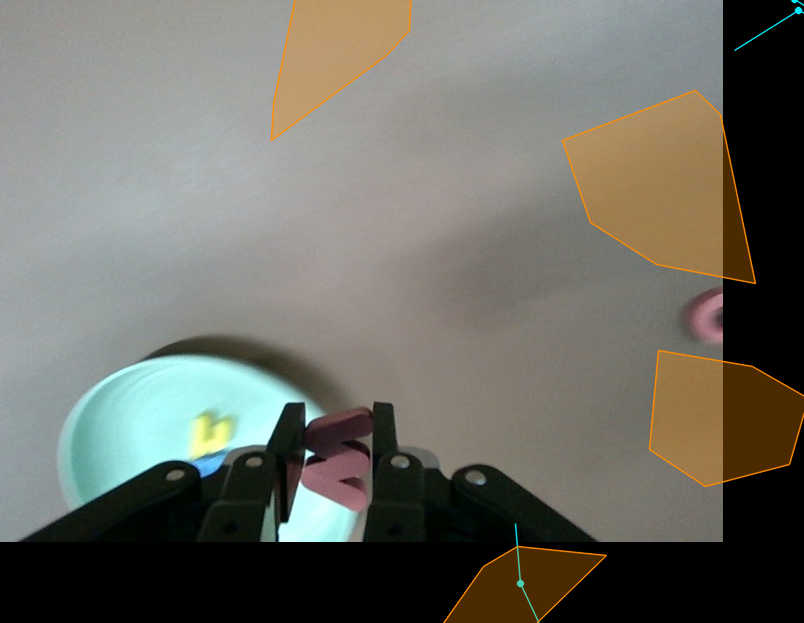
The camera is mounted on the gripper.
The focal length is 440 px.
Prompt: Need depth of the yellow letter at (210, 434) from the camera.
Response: 30.0 cm

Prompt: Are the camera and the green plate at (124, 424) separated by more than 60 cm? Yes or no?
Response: no

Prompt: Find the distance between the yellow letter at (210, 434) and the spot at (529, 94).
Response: 29.1 cm

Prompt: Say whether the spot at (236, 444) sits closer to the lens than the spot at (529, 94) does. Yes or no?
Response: no

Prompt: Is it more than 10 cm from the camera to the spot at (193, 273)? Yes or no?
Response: yes

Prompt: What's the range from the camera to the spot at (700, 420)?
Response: 28.3 cm

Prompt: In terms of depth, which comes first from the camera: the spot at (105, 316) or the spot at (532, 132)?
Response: the spot at (532, 132)

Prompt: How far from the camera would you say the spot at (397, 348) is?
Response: 28.1 cm

